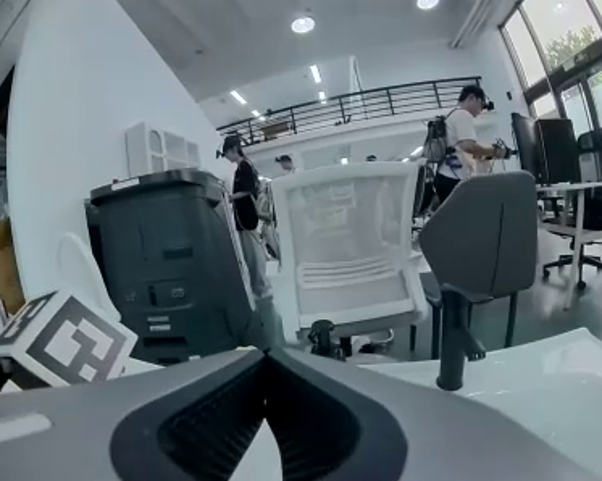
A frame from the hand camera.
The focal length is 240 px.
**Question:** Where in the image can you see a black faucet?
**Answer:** x=451, y=322

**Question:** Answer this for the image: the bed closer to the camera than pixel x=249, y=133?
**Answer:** not in view

